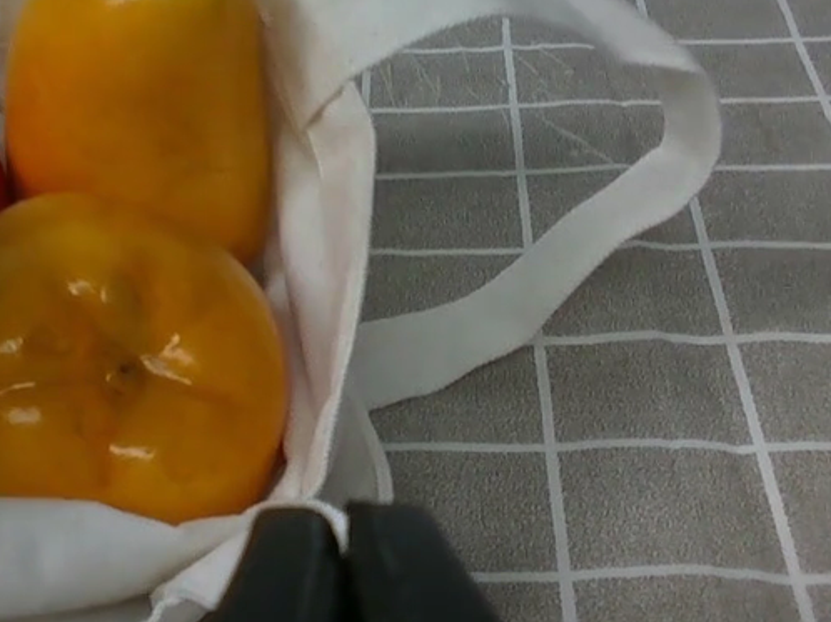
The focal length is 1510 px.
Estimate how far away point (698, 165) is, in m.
0.369
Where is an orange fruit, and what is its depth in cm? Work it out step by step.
Position in the image: (115, 404)
Edges: (90, 500), (118, 204)
Span in pixels = sqrt((118 - 90)^2 + (500 - 204)^2) = 297 px
Actual span: about 6.0 cm
Depth = focal length * actual span / span in pixels = 1510 * 6.0 / 297 = 30.5 cm
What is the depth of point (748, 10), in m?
0.556
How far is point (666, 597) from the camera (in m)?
0.327
